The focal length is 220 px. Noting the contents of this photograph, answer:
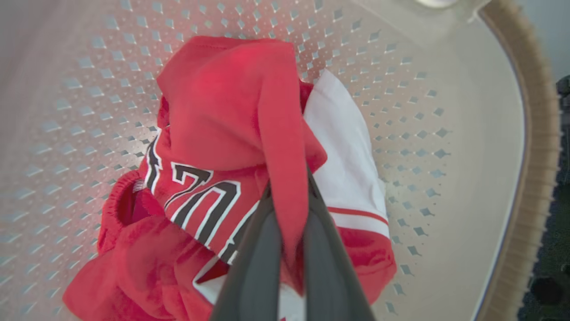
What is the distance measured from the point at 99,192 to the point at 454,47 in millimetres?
237

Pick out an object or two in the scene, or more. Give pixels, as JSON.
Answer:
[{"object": "clothing", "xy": [214, 112]}]

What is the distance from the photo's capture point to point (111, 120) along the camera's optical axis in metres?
0.14

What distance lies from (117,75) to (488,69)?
195 mm

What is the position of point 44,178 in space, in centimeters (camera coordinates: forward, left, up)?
(11.1, 13.0, -1.3)

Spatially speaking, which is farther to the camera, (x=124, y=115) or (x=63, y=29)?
(x=124, y=115)

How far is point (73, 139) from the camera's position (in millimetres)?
120

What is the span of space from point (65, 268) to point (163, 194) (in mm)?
86

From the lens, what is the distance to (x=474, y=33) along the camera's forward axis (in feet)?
0.30

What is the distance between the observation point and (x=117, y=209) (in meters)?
0.16

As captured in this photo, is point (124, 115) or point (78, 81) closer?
point (78, 81)

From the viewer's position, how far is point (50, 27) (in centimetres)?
8.2

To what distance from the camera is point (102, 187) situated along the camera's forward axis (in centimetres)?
15.7

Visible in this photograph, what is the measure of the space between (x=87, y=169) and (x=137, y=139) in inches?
1.62

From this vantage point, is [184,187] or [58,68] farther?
[184,187]

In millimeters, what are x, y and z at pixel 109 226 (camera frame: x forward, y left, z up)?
(158, 131, -53)

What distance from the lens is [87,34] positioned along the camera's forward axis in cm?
9.7

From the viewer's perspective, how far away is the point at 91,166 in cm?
14.1
